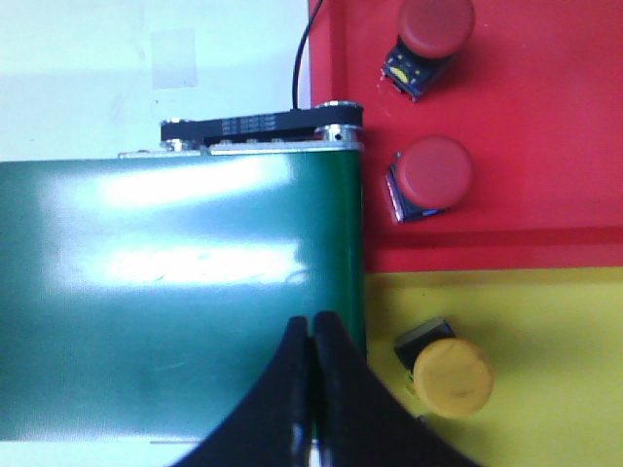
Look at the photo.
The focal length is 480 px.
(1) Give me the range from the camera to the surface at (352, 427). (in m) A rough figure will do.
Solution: 0.07 metres
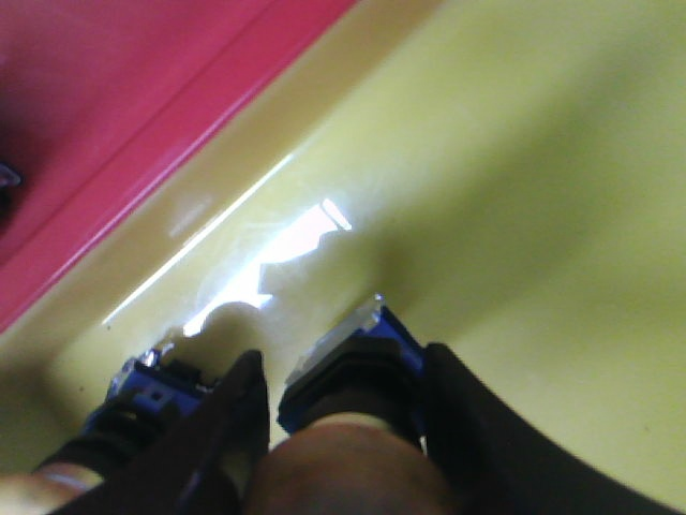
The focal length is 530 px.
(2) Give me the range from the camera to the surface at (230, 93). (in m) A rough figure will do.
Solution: 0.15 metres
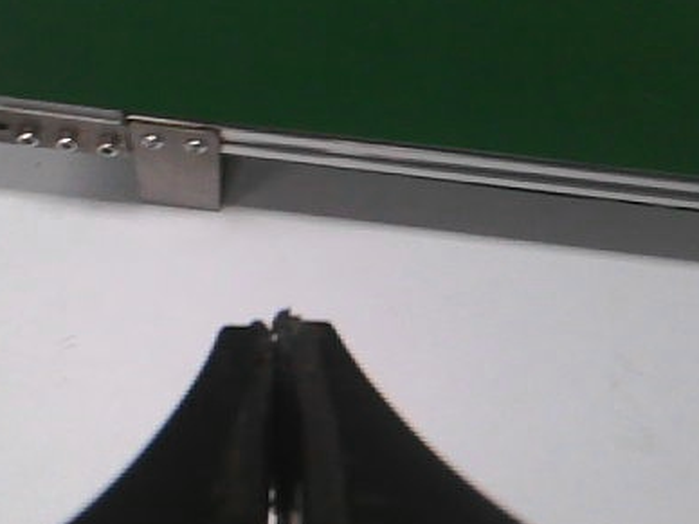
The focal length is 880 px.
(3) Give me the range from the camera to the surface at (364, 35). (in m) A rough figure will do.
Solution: 0.33 metres
